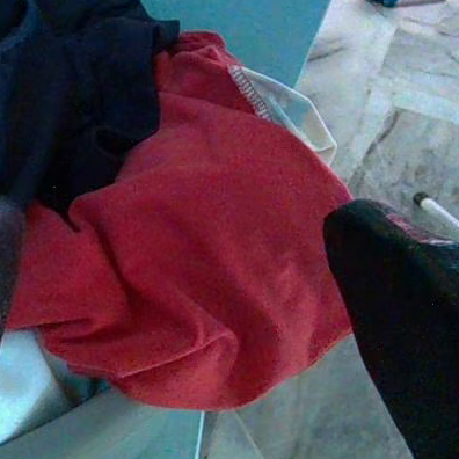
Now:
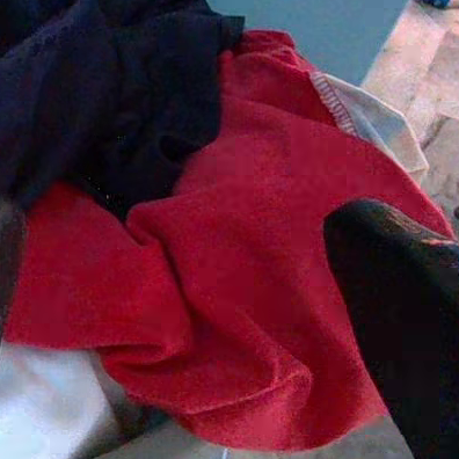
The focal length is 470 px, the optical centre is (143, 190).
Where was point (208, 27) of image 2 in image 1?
[145, 32]
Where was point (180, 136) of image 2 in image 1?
[118, 132]
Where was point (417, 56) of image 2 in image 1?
[371, 53]
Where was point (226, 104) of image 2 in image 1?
[161, 101]
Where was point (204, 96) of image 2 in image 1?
[141, 95]
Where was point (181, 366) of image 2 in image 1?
[118, 338]
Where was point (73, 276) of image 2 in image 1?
hidden
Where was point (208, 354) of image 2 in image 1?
[143, 325]
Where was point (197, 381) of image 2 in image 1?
[132, 349]
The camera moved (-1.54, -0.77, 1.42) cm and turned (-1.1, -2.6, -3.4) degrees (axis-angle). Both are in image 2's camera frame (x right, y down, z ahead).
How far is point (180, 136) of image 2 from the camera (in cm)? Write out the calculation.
Same point in image 1: (118, 132)
Lens distortion: small
Without the rotation = (118, 132) rotated by (1.1, 2.6, 3.4) degrees = (143, 122)
Disparity in x = 143 - 180 = -37 px
Pixels from centre = 143 - 143 = 0 px
Depth = (focal length × move right - pixels from centre × move ahead) / disparity = (470 × (-1.54) - 0 × 1.42) / (-37) = (-723.8 - 0) / (-37) = -723.8 / (-37) = 19.6 cm
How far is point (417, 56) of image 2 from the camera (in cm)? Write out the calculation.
Same point in image 1: (371, 53)
Lens distortion: small
Without the rotation = (371, 53) rotated by (1.1, 2.6, 3.4) degrees = (408, 55)
Disparity in x = 408 - 417 = -9 px, too small to triangulate
Estimated depth ≈ 114.4 cm
